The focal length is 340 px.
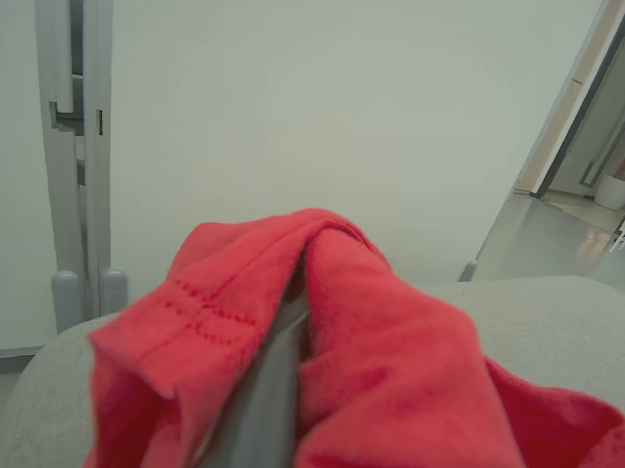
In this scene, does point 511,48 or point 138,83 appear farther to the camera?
point 511,48

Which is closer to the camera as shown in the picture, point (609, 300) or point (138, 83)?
point (138, 83)

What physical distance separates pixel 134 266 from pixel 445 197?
28.25 inches

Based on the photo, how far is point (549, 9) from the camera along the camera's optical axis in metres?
0.685

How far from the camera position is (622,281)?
7.106 feet

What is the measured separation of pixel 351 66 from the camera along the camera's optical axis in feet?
1.905

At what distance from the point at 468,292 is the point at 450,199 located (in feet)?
1.195

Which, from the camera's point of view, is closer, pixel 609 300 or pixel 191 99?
pixel 191 99

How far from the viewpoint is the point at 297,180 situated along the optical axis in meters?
0.651

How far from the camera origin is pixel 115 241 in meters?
0.566

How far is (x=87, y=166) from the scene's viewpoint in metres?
0.499

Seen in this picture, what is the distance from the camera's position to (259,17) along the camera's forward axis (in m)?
0.489

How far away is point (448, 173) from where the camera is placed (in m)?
0.804

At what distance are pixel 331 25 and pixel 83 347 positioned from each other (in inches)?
21.89

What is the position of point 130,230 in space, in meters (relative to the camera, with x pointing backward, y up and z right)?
(-0.568, 0.006, -0.312)

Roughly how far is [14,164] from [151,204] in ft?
0.622

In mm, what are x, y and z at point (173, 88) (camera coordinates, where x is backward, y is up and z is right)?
(-492, 217, -207)
